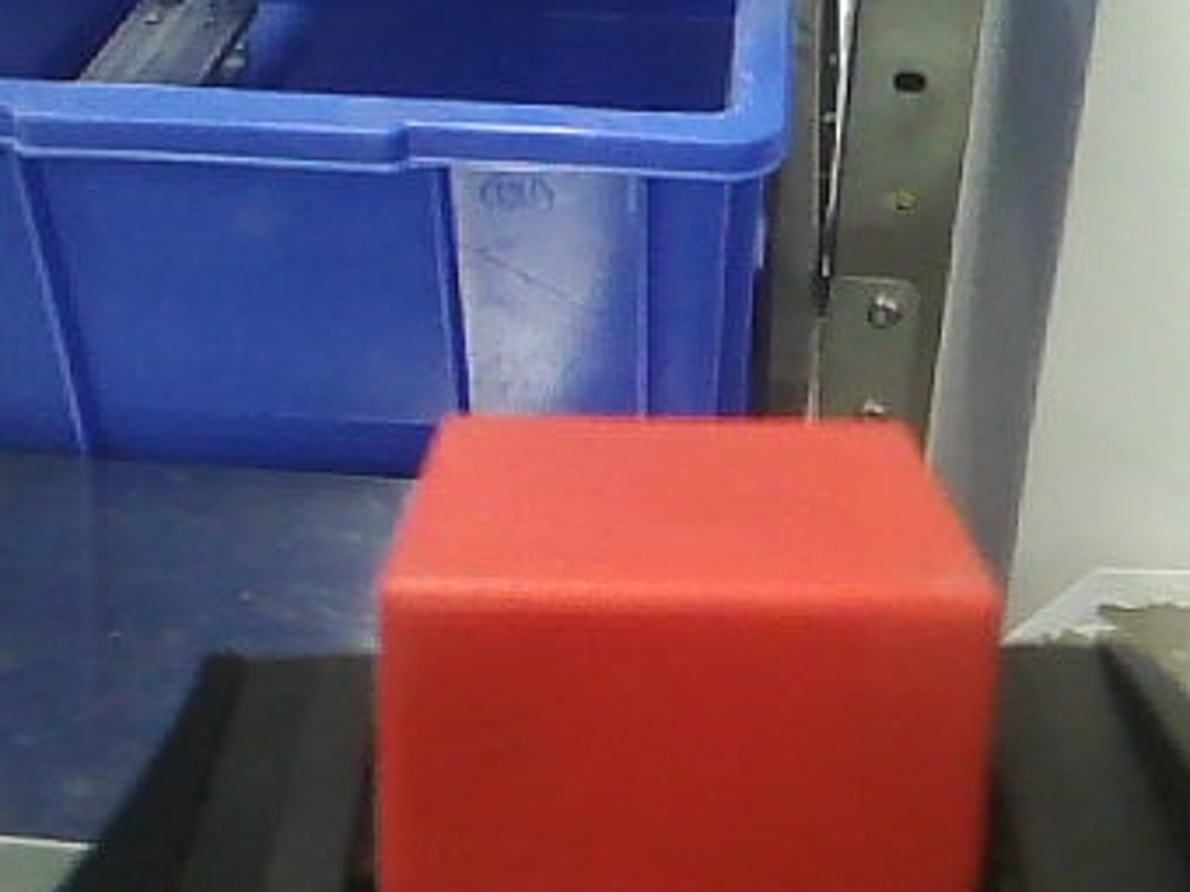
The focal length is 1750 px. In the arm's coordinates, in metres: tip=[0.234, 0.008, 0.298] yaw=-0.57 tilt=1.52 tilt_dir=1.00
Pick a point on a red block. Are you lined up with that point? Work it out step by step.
Red block: pixel (687, 708)
Going straight down, the gripper lands at: (660, 735)
Offset right in the picture ~ 0.001 m
Offset up in the picture ~ -0.026 m
Picture right, in the arm's axes = (cos(yaw), sin(yaw)) = (cos(-0.57), sin(-0.57)) = (0.842, -0.540)
Picture up, in the arm's axes = (-sin(yaw), cos(yaw)) = (0.540, 0.842)
Move = offset right * picture right + offset up * picture up = 0.001 * (0.842, -0.540) + (-0.026) * (0.540, 0.842) = (-0.013, -0.022) m
Goal = tip + move = (0.234, 0.008) + (-0.013, -0.022) = (0.221, -0.014) m
Length of the move = sqrt((-0.013)**2 + (-0.022)**2) = 0.026 m
Lined up (within 0.02 m)? 0.026 >= 0.02, so no
